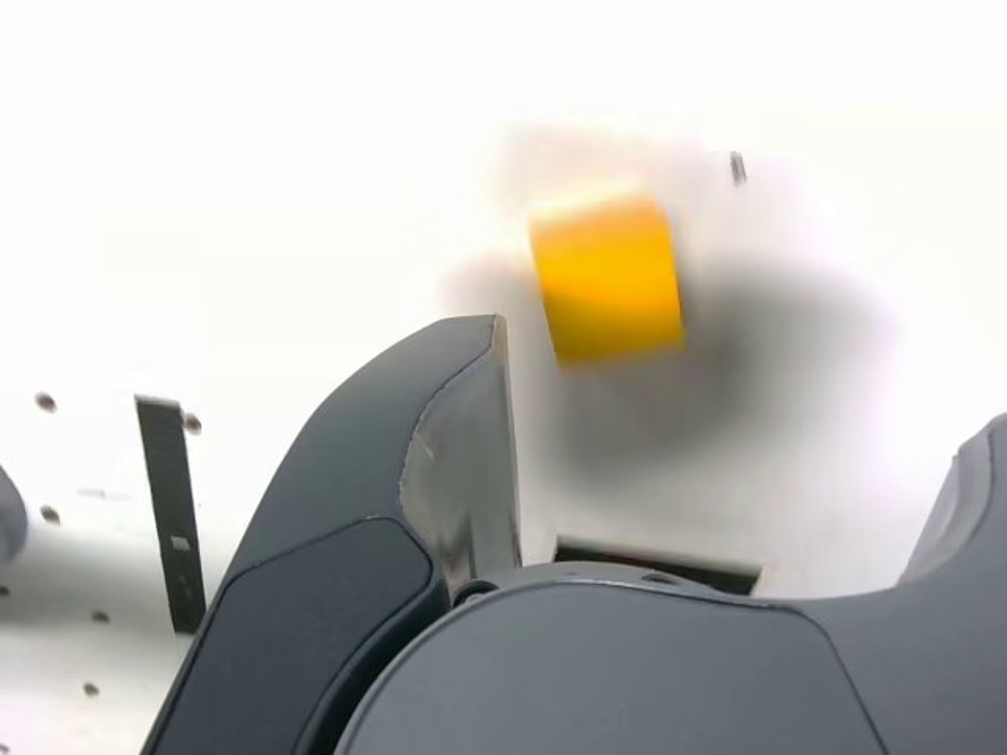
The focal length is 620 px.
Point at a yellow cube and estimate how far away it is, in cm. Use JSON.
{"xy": [603, 252], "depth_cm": 18.4}
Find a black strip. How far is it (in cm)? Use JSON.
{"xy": [162, 433], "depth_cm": 26.7}
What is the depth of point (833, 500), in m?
0.264
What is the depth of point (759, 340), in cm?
23.1
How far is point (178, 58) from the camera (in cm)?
19.7
